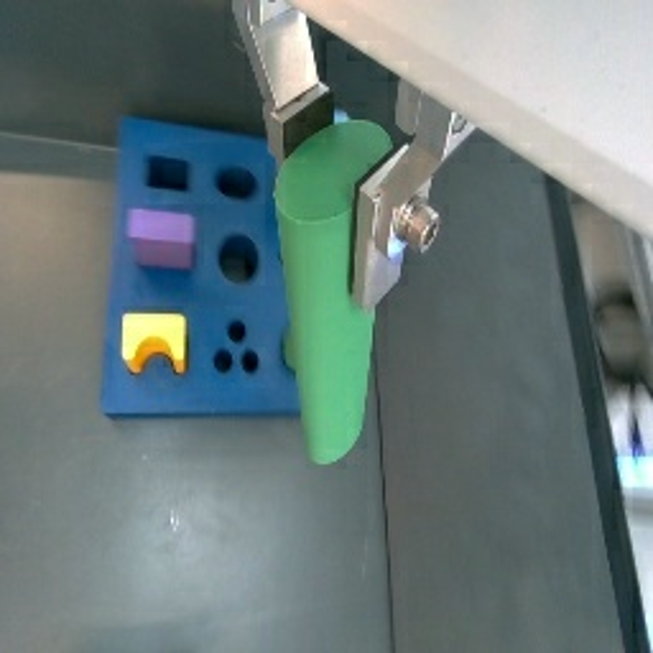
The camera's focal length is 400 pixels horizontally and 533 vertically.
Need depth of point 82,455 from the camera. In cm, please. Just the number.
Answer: 38.4
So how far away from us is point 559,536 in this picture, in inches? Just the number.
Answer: 14.5
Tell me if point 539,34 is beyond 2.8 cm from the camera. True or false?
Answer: True
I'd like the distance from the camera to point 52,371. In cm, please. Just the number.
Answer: 38.9
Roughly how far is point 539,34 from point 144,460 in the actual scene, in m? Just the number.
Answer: 0.420
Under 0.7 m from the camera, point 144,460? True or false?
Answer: True
